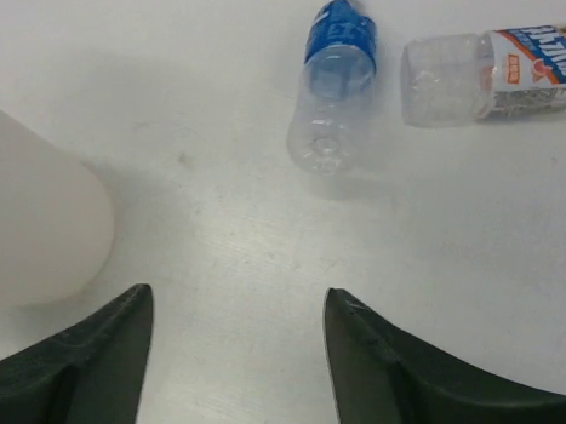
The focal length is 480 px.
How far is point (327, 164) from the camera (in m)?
0.472
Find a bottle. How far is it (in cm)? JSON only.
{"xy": [506, 74], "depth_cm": 39.1}
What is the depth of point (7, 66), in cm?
55.6
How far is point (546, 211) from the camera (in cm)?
43.0
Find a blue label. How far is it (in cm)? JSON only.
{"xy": [338, 26], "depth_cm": 43.5}
